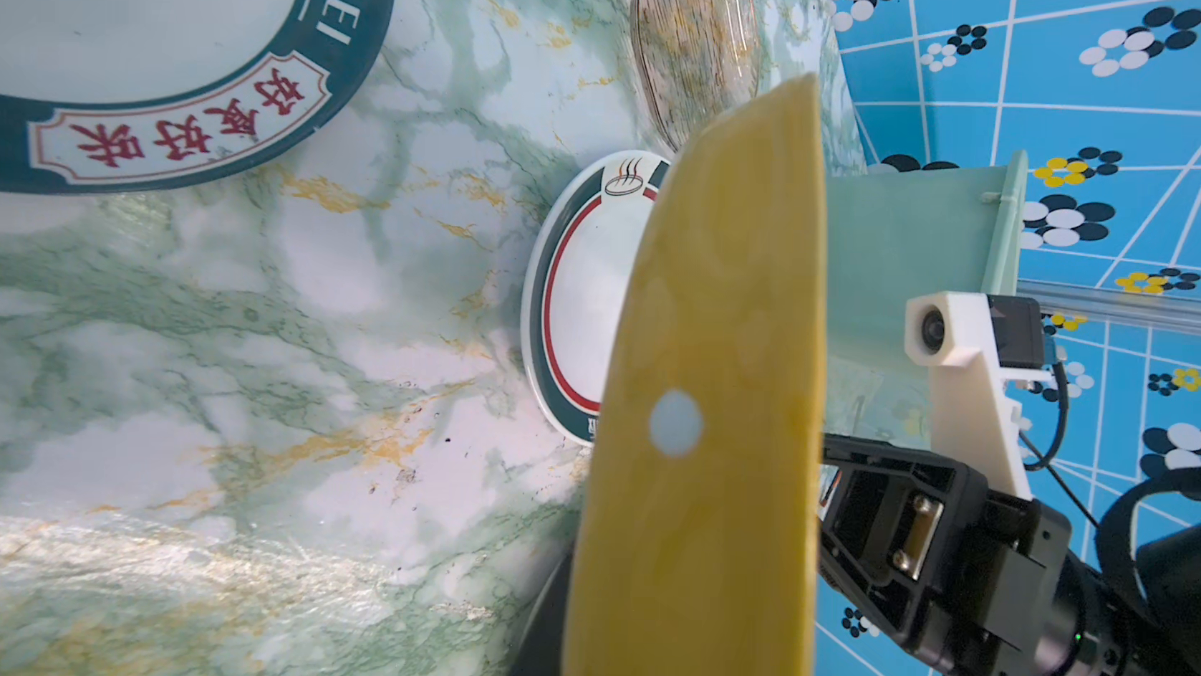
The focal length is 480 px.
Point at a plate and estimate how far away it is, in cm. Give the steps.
Location: (597, 219)
Endpoints: (544, 411), (616, 153)
Size in the image = √((616 − 544)² + (411 − 153)²) = 268 px
Actual size ≈ 15.6 cm
Depth = focal length × actual size / size in the image = 480 × 15.6 / 268 = 27.9 cm
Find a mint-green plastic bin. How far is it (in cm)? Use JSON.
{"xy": [922, 231], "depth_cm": 46.4}
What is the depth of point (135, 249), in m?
0.16
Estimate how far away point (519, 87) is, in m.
0.26
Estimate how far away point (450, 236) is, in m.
0.24
